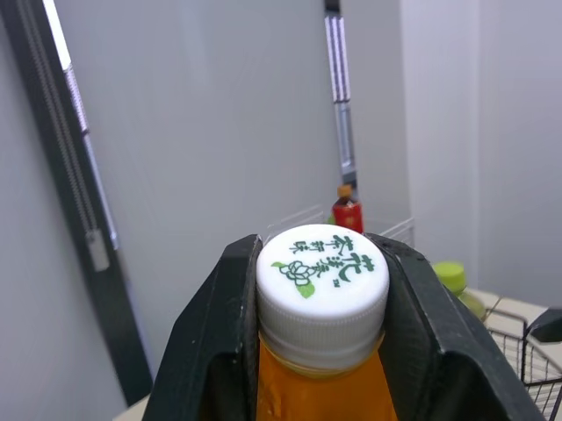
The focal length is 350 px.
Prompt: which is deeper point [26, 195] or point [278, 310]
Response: point [26, 195]

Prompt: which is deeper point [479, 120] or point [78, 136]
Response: point [479, 120]

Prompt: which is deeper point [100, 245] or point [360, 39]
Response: point [360, 39]

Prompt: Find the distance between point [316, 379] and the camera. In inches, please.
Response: 3.1

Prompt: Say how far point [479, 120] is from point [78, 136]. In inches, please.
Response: 39.7

